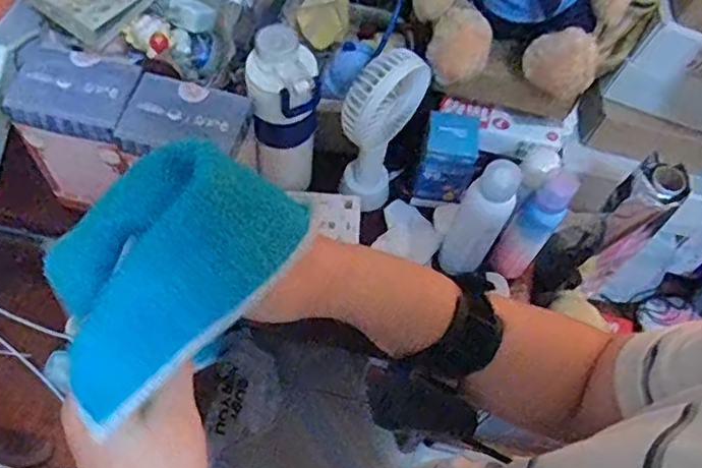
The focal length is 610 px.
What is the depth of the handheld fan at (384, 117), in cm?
65.4
